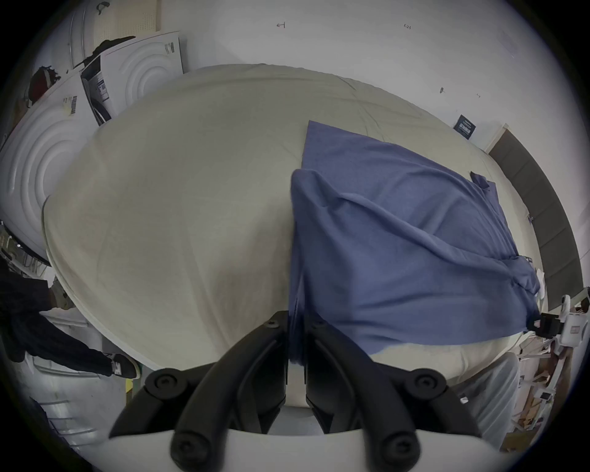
> When you look at this picture and think about how far things are from the camera, which would you say is nearer, the spot at 217,194 or the spot at 271,351?
the spot at 271,351
> Let me know whether the spot at 346,158 is farther from the camera than 31 centimeters. (yes/no)
no
> Camera distance of the spot at 292,178? No need to be exact.
approx. 20 centimeters
> How much further away from here is the spot at 431,211 than the spot at 214,226? No need to be exact.
approx. 5 centimeters
> What is the distance between the spot at 217,194 and the spot at 432,208, measured point to point? No need to be exact.
approx. 31 centimeters
> Find the distance between the spot at 432,208 and the camera. No need to be exact.
approx. 22 centimeters
> need distance the spot at 346,158 to the spot at 431,211
No need to be exact.
approx. 16 centimeters
> Could you work out the distance between the spot at 292,178 and the spot at 214,226? No need to be exact.
approx. 10 centimeters
